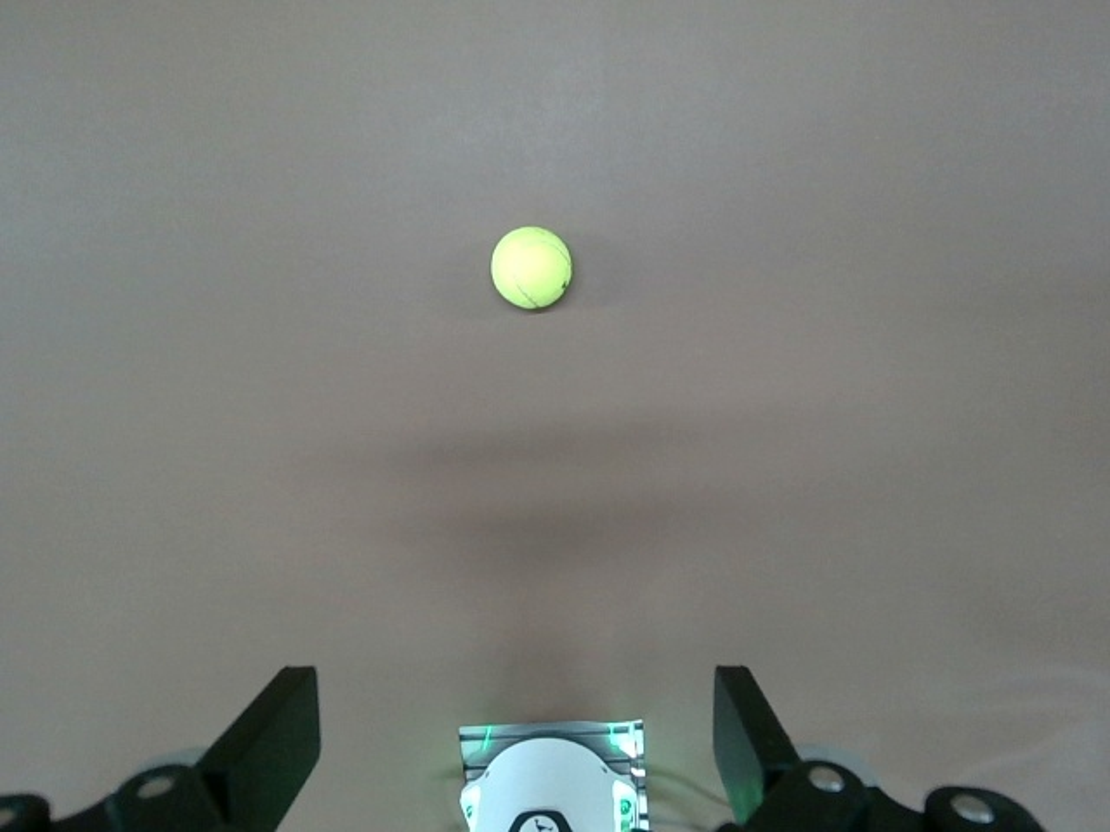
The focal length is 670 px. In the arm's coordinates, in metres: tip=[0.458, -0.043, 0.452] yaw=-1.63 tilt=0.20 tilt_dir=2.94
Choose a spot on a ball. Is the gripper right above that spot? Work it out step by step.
Ball: pixel (529, 267)
Where the gripper would land: (562, 348)
Offset right in the picture ≈ -0.022 m
Offset up in the picture ≈ 0.075 m
Picture right, in the arm's axes = (cos(yaw), sin(yaw)) = (cos(-1.63), sin(-1.63)) = (-0.059, -0.998)
Picture up, in the arm's axes = (-sin(yaw), cos(yaw)) = (0.998, -0.059)
Move = offset right × picture right + offset up × picture up = -0.022 × (-0.059, -0.998) + 0.075 × (0.998, -0.059) = (0.076, 0.018) m
Goal = tip + move = (0.458, -0.043) + (0.076, 0.018) = (0.534, -0.025) m
Distance to move = √(0.076² + 0.018²) = 0.078 m
Lined up (within 0.02 m)? 0.078 ≥ 0.02, so no
